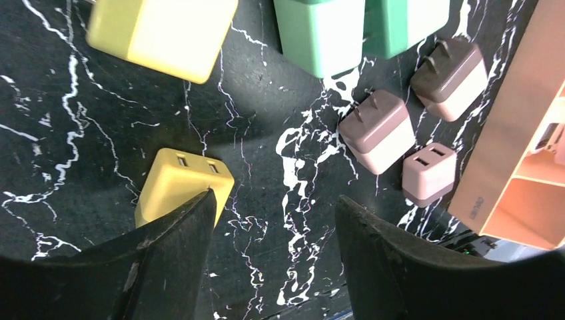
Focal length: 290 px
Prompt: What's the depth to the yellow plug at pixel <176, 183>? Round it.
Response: ~14 cm.

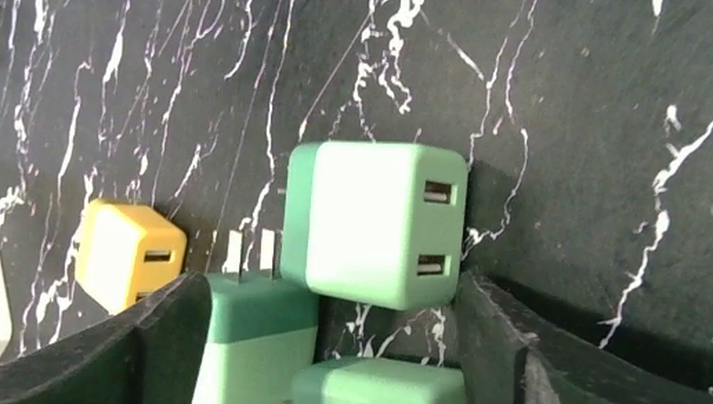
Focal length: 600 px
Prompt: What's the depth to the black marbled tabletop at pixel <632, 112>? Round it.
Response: ~13 cm.

